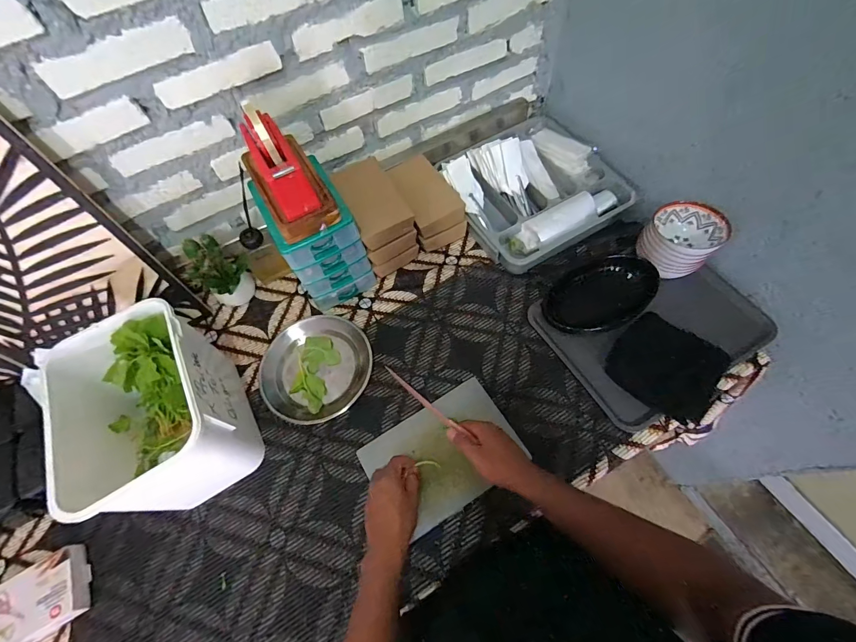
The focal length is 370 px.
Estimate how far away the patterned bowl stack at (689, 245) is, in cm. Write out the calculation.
Endpoints: (660, 277), (724, 214)
True size ≈ 16.6 cm
Size in the image = √((724 − 660)² + (277 − 214)²) = 90 px
Distance = focal length × true size ÷ size in the image = 370 × 16.6 ÷ 90 = 68.2 cm
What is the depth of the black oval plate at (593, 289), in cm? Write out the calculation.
Endpoints: (545, 320), (657, 271)
True size ≈ 23.4 cm
Size in the image = √((657 − 545)² + (320 − 271)²) = 122 px
Distance = focal length × true size ÷ size in the image = 370 × 23.4 ÷ 122 = 71.0 cm
